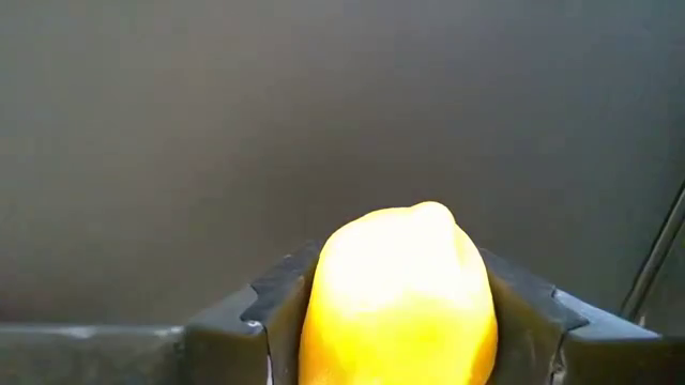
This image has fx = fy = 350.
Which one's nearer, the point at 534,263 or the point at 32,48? the point at 32,48
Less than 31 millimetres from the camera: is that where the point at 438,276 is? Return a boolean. false
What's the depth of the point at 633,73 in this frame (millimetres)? about 204 millimetres
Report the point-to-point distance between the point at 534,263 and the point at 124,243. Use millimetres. about 229 millimetres
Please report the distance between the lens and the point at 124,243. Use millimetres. about 160 millimetres
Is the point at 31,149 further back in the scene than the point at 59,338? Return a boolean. true
